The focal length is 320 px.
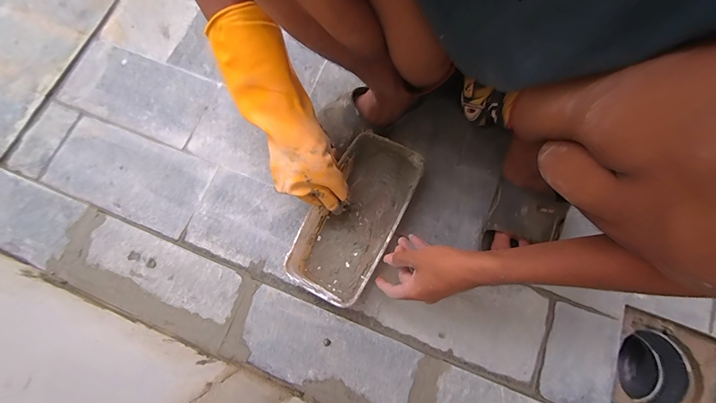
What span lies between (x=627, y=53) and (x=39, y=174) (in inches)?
32.12

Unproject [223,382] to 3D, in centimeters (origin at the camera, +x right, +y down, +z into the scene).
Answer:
(-17.0, 22.7, 40.1)

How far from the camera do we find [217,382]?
1.296 ft

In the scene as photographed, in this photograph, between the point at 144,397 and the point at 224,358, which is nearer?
the point at 144,397

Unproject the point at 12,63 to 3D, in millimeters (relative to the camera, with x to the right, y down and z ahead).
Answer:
(-664, -265, 612)

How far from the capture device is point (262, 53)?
1.192 ft

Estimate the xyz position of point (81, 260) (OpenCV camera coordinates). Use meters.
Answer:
(-0.445, 0.095, 0.514)

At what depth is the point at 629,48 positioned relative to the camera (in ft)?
0.67

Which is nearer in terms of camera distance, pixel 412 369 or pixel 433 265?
pixel 433 265

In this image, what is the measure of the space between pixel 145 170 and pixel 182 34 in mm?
295

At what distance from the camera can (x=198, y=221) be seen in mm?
540

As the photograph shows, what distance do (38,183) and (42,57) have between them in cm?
26.1

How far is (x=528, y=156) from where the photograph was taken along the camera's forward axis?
45.3 centimetres

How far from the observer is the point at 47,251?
517 mm

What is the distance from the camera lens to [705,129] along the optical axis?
0.15 metres

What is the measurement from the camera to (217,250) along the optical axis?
0.53 meters

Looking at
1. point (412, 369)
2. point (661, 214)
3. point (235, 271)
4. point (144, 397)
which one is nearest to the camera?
point (661, 214)

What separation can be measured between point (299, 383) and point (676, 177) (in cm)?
47.5

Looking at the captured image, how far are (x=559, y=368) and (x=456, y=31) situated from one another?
18.78 inches

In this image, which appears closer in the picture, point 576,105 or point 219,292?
point 576,105

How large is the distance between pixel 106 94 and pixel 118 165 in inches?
6.15

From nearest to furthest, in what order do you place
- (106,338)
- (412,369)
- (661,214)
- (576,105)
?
1. (661,214)
2. (576,105)
3. (106,338)
4. (412,369)

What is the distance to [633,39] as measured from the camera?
0.655ft
